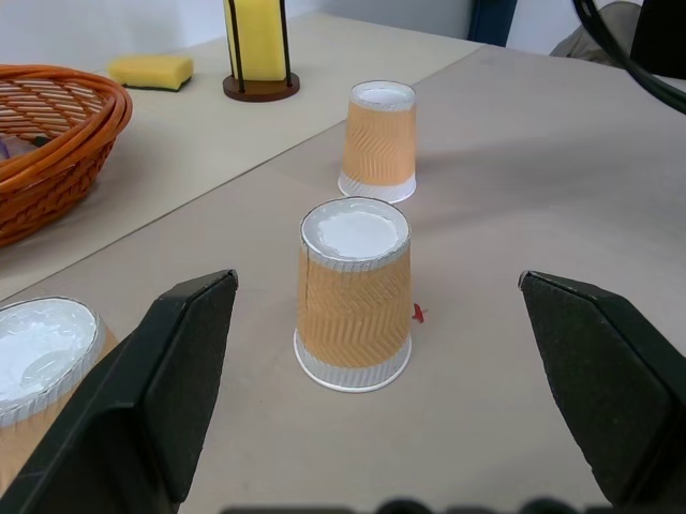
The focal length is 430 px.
gripper aperture needed for the cup near <351, 339>? -> 0.056 meters
The length of the cup near <351, 339> is what? -> 0.102 meters
